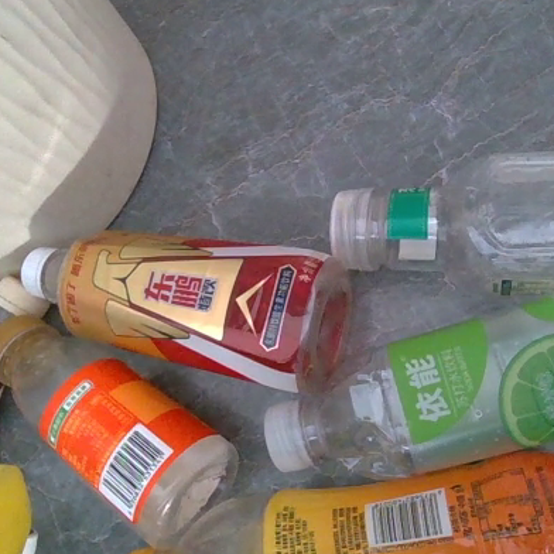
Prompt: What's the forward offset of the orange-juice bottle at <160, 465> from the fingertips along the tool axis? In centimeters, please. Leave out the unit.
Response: 11.4

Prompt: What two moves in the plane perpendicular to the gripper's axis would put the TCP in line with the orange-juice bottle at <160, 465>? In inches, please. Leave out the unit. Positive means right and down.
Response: (-2.5, 4.1)

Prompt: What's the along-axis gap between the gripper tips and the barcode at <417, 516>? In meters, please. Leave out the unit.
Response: 0.085

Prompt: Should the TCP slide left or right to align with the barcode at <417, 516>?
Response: right

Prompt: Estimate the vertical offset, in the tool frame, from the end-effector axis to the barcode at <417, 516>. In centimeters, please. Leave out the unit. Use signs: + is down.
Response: 10.3

